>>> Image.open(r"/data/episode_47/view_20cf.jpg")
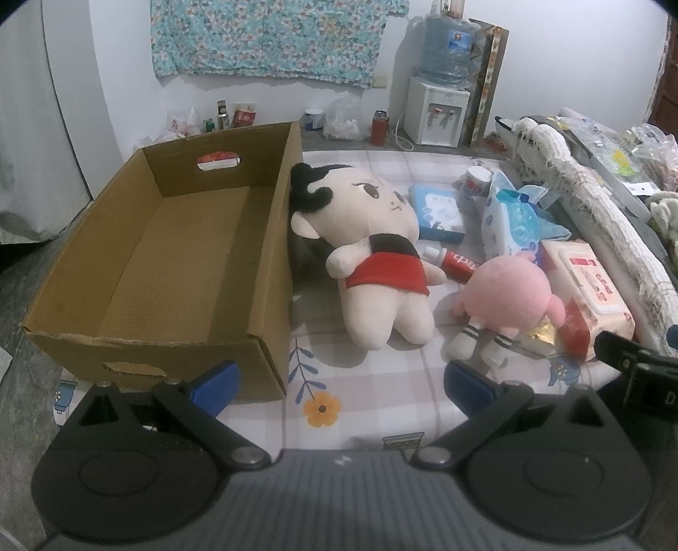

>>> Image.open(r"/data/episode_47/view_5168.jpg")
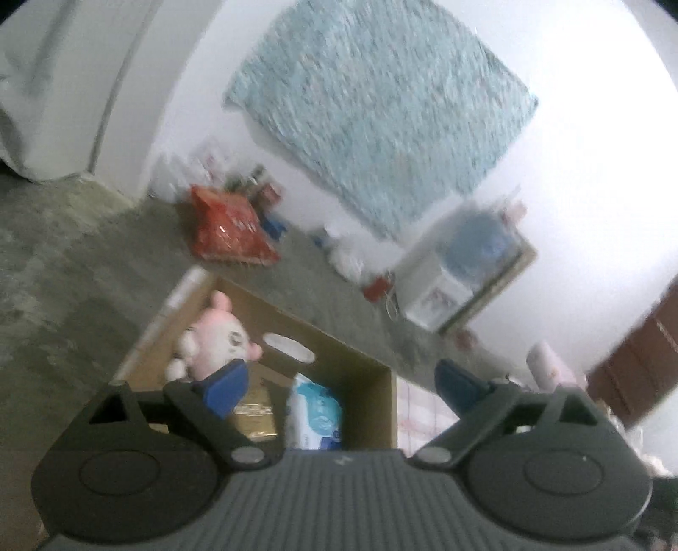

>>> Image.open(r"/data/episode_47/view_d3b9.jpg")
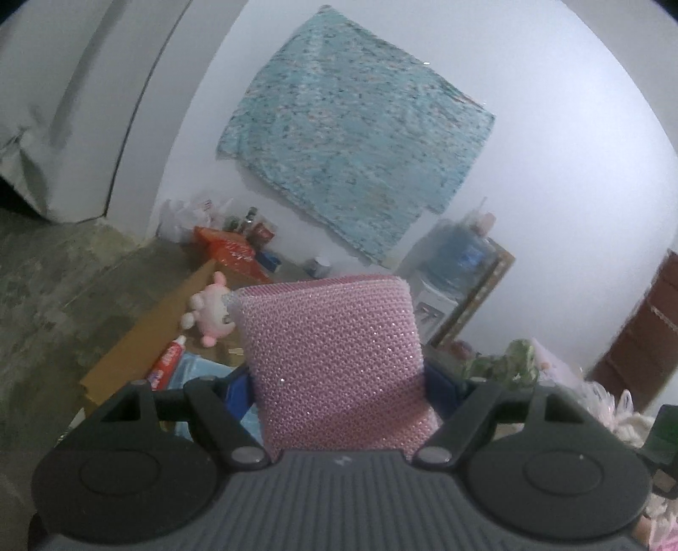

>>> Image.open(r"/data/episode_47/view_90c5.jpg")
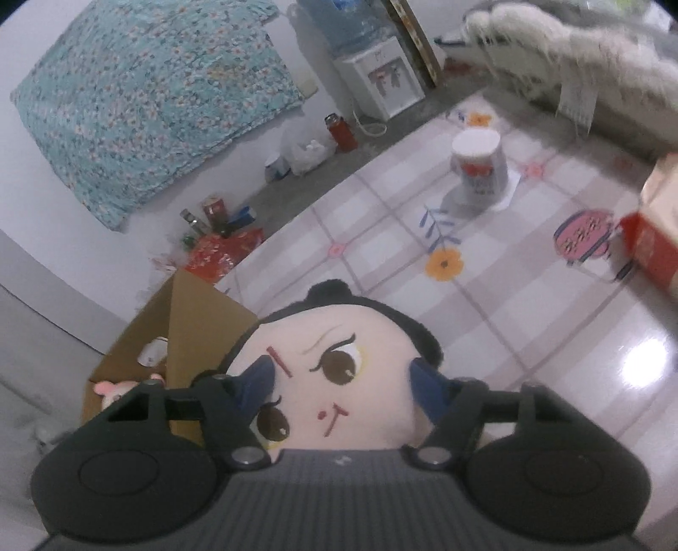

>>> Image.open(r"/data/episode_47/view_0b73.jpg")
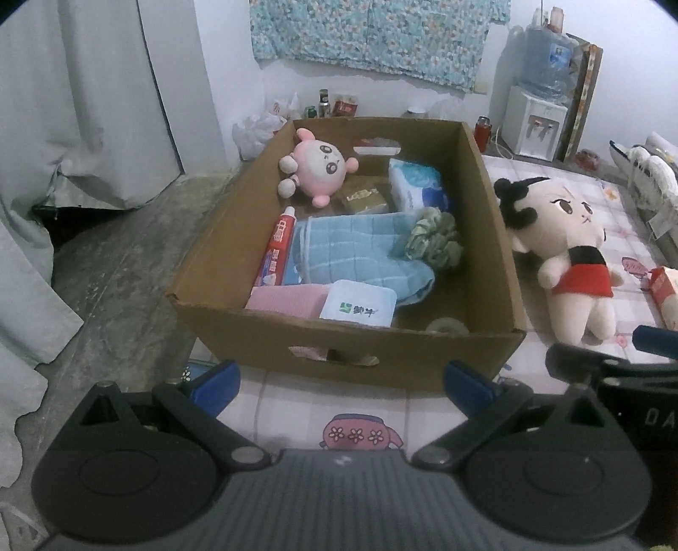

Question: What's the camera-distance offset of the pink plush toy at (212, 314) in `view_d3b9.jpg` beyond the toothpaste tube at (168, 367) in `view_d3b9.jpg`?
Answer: It's 9.0 cm farther away.

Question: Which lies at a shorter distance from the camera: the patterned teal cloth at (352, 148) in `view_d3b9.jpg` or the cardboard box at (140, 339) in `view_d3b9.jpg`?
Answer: The cardboard box, it seems.

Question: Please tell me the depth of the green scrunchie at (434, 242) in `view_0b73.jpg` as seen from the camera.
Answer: Somewhere near 35.8 cm.

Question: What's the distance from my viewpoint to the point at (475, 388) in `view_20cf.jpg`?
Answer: Maybe 10.3 cm.

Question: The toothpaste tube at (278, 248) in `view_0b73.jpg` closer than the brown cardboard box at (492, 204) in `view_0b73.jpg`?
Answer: No.

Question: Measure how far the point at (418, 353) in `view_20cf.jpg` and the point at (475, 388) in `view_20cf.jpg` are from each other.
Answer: Somewhere around 19.6 cm.

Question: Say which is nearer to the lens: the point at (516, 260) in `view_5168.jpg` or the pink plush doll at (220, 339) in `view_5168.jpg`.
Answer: The pink plush doll at (220, 339) in `view_5168.jpg` is closer.

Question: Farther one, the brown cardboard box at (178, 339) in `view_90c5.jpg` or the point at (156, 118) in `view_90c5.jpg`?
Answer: It's the point at (156, 118) in `view_90c5.jpg`.

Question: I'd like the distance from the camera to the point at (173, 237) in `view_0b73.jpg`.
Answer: The depth is 110.6 cm.

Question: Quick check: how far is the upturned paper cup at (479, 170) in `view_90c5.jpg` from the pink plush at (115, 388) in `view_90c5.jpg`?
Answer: That's roughly 51.7 cm.

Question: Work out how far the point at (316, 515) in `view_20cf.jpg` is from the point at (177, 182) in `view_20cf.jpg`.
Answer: ~56.7 cm

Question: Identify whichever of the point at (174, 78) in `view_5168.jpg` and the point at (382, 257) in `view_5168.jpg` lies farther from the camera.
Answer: The point at (382, 257) in `view_5168.jpg`, by depth.

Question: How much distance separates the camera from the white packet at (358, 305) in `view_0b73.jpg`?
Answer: Roughly 29.0 cm from the viewpoint.

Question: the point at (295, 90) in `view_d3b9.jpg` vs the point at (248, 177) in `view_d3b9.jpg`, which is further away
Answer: The more distant is the point at (248, 177) in `view_d3b9.jpg`.

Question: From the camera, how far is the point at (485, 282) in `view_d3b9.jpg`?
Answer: About 181.0 cm from the camera.

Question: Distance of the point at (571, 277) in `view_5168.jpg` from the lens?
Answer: Close to 178.8 cm.

